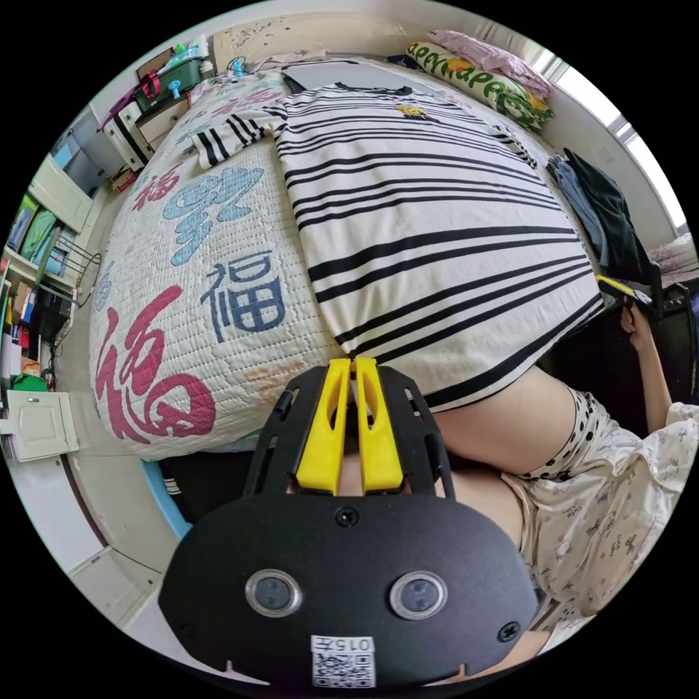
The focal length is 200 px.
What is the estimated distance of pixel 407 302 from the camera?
7.57 inches

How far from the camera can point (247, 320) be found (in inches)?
7.31

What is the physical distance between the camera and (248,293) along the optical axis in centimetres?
18.7

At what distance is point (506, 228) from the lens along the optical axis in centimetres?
20.7

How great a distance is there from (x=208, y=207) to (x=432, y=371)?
14.42 inches

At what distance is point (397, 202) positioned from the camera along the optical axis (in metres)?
0.20

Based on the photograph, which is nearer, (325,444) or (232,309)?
(325,444)

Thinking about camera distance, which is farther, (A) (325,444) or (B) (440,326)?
(B) (440,326)

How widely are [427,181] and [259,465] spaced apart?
13.27 inches

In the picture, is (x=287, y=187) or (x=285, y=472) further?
(x=287, y=187)

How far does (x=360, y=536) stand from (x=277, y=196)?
32.0cm

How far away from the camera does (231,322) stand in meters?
0.18

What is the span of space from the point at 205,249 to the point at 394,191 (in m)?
0.24

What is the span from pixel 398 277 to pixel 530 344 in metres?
0.18

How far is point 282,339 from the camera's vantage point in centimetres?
19.2

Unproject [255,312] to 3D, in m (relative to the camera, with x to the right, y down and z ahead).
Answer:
(-0.096, -0.043, 0.187)

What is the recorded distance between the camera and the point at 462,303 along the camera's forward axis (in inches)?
7.53

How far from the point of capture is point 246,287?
0.19m

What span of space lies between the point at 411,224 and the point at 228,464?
518mm

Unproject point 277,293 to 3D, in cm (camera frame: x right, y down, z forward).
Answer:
(-7.4, -6.2, 19.1)

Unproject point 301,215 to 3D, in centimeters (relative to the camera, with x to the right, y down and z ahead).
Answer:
(-5.6, -15.7, 19.3)
